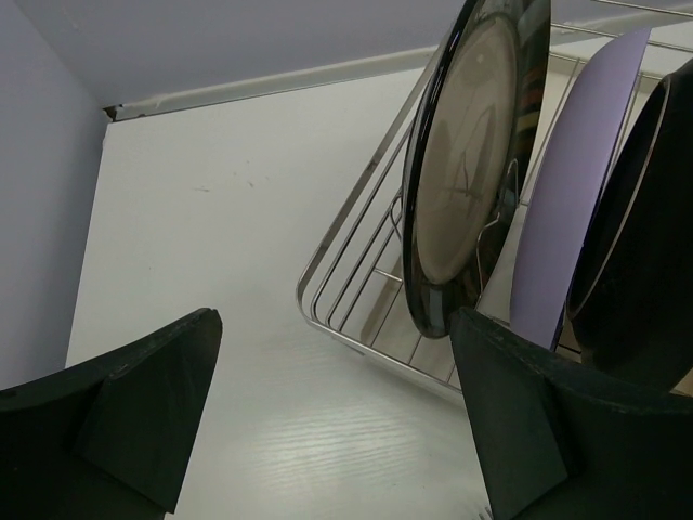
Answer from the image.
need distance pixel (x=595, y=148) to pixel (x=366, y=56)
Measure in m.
0.453 m.
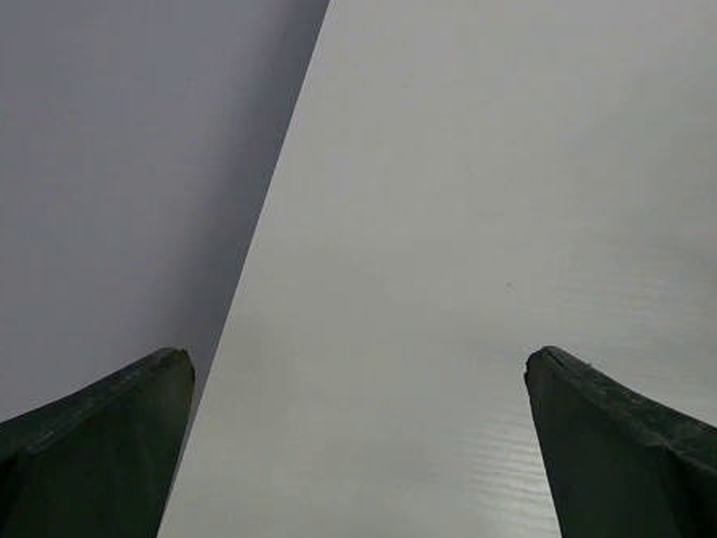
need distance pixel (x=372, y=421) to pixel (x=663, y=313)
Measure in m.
0.138 m.
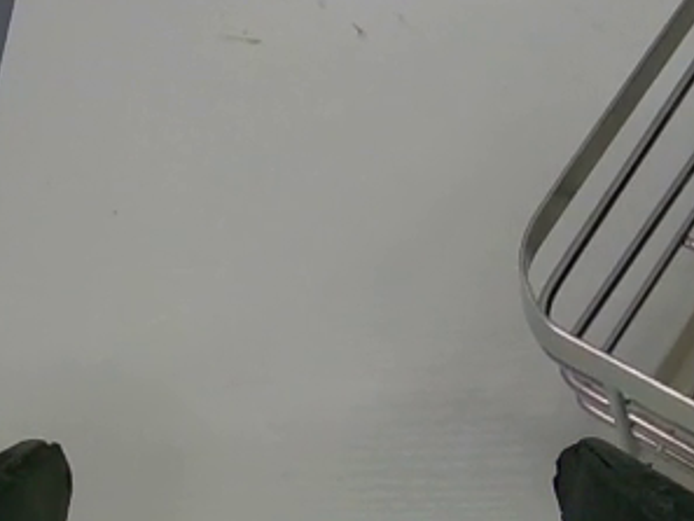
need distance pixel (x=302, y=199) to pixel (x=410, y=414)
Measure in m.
0.106 m.
